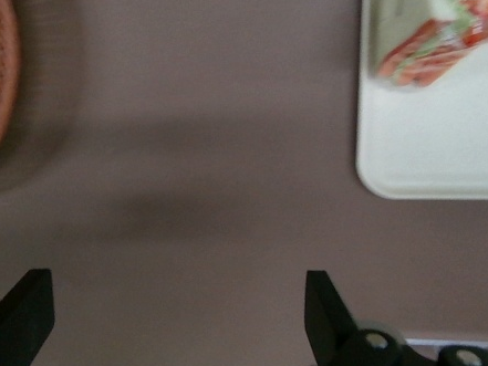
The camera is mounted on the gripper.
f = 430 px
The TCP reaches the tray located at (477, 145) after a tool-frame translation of 226 millimeters right, 16 millimeters up and 185 millimeters forward.
